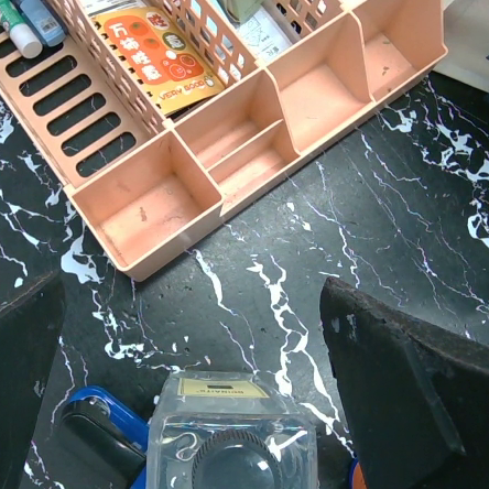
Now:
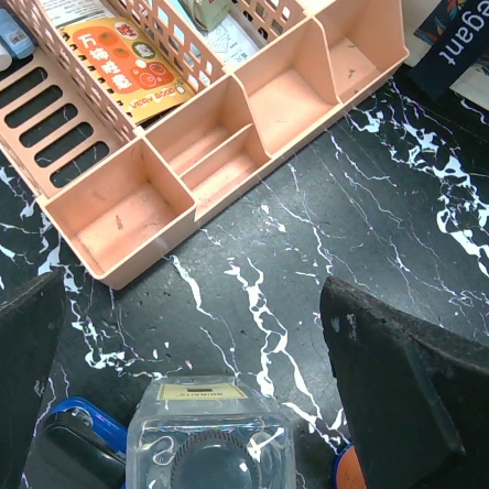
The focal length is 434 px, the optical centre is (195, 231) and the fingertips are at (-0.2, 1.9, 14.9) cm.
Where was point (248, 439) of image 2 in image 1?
[270, 440]
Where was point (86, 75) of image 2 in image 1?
[116, 65]
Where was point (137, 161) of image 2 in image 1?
[164, 153]
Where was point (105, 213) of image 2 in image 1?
[129, 204]
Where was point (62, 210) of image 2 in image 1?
[87, 200]
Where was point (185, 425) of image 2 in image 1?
[208, 423]
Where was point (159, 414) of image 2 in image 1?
[180, 410]
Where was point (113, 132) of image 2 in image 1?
[141, 123]
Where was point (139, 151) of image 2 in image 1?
[167, 143]
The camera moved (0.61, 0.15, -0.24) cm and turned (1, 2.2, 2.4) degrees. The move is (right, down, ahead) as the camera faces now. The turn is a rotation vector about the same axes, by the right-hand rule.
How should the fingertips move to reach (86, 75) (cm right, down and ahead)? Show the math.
Match in image 1: (116, 65)
Lens distortion: small
With the camera's turn undone = (116, 65) rotated by (-1, -2.2, -2.4) degrees = (92, 76)
Shift in x = 92 - 86 = 6 px, too small to triangulate
Depth ≈ 32.4 cm
Right of the camera ≈ -8.2 cm
Down from the camera ≈ -11.8 cm
From the fingertips = (right, down, depth) - fingertips = (-8.2, -11.8, 32.4) - (-0.2, 1.9, 14.9) = (-8.0, -13.7, 17.5) cm
Between the fingers? no
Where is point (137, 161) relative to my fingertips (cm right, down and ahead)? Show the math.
Match in image 1: (164, 153)
Lens distortion: small
With the camera's turn undone = (164, 153) rotated by (-1, -2.2, -2.4) degrees = (144, 162)
Shift in x = 144 - 137 = 7 px, too small to triangulate
Depth ≈ 32.1 cm
Right of the camera = (x - centre x) · depth / focal length = (137 - 195) · 32.1 / 434 = -4.3 cm
Down from the camera = (y - centre y) · depth / focal length = (161 - 231) · 32.1 / 434 = -5.2 cm
From the fingertips = (right, down, depth) - fingertips = (-4.3, -5.2, 32.1) - (-0.2, 1.9, 14.9) = (-4.1, -7.1, 17.2) cm
Between the fingers? no
